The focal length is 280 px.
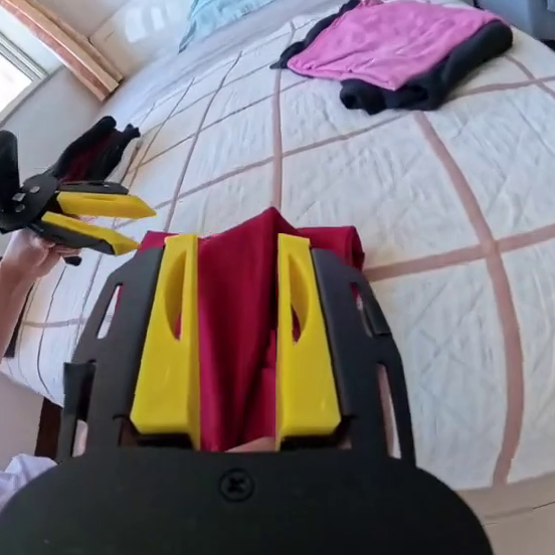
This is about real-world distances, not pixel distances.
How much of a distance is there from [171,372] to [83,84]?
2.48 metres

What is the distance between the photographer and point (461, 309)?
17.4 cm

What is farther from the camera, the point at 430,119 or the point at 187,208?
the point at 187,208

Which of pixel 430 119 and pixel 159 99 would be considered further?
pixel 159 99

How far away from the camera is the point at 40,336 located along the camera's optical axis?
0.47 metres

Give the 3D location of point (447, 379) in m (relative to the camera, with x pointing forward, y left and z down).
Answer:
(0.164, -0.115, 0.067)

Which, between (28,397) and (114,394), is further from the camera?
(28,397)

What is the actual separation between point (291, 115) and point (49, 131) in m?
1.86

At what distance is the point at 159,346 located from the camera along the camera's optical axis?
70 mm

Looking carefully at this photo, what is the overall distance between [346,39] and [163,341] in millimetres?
545

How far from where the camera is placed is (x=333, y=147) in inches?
12.39

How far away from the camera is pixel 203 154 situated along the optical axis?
457 millimetres

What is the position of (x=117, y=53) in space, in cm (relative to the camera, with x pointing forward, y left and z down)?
(154.3, 120.3, -177.4)

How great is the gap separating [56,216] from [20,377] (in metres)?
0.69

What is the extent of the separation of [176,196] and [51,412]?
1.64 meters

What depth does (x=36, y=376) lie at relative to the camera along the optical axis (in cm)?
45.2

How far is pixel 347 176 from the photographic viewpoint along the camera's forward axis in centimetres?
28.3

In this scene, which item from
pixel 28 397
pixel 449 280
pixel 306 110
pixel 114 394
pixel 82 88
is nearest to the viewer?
pixel 114 394

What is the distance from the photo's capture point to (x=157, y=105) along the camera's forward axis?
82.4 cm

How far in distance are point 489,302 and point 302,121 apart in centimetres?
33.3

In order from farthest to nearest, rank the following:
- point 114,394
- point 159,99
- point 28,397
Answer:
point 28,397 > point 159,99 > point 114,394

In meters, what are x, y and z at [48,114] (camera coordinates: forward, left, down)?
(1.266, 1.483, -1.099)

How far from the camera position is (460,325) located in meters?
0.17
